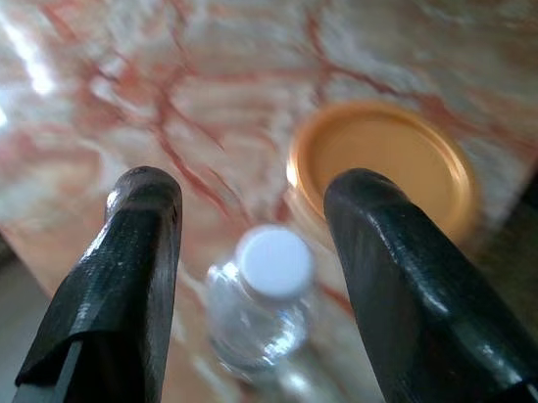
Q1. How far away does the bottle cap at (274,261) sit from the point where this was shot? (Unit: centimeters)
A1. 13.8 centimeters.

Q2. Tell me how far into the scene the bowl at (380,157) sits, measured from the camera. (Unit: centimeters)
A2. 28.3 centimeters.

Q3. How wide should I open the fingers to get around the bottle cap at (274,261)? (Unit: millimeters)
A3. 27 millimeters.

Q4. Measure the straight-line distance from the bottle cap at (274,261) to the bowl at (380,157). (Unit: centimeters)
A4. 17.7 centimeters.

